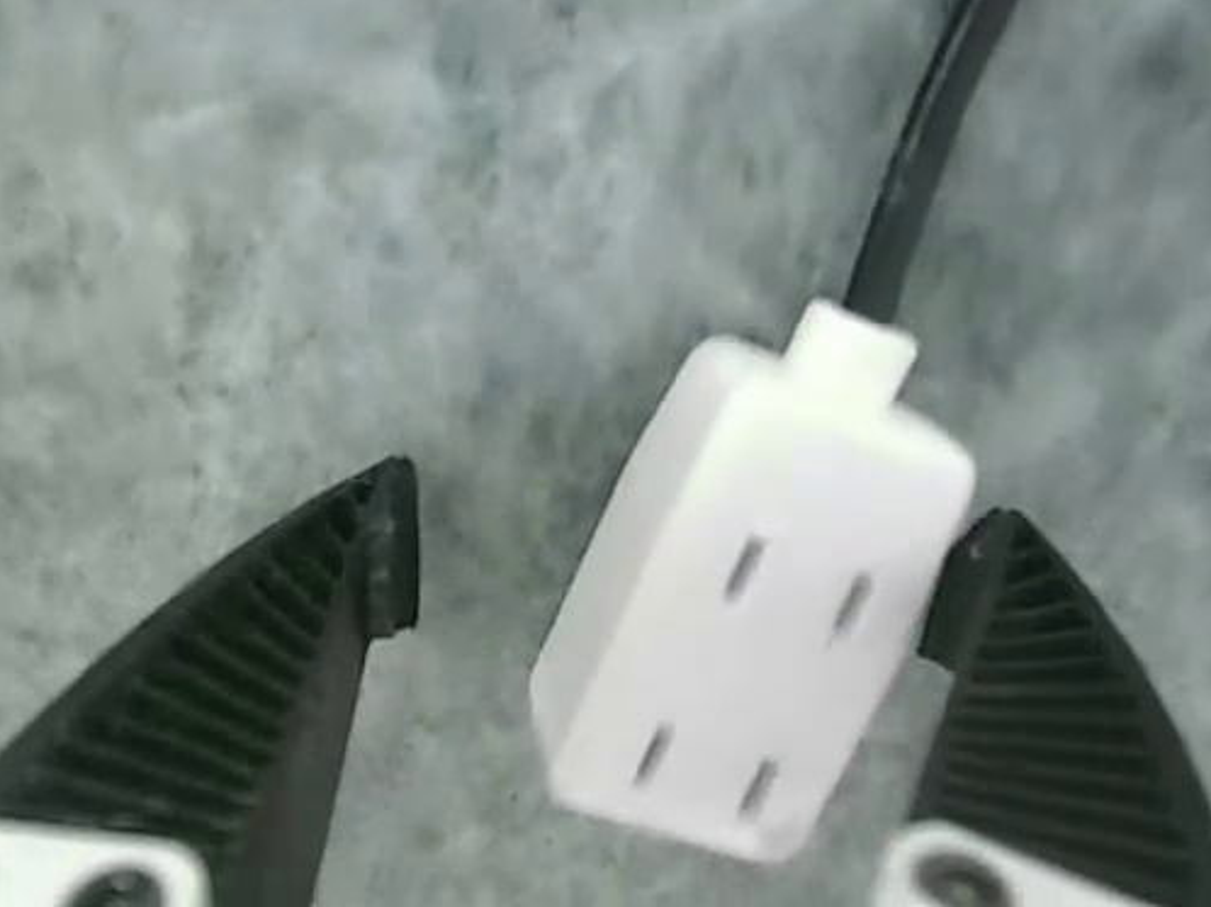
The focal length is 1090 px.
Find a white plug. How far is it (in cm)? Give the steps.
Location: (728, 650)
Opposite edges: (645, 827), (875, 325)
Apparent span = √((875 - 645)² + (827 - 325)²) = 552 px
Physical span ≈ 5.8 cm
Depth = focal length × physical span / apparent span = 1090 × 5.8 / 552 = 11.5 cm
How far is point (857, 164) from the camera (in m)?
0.117
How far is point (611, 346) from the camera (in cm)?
12.2
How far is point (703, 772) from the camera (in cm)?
11.5
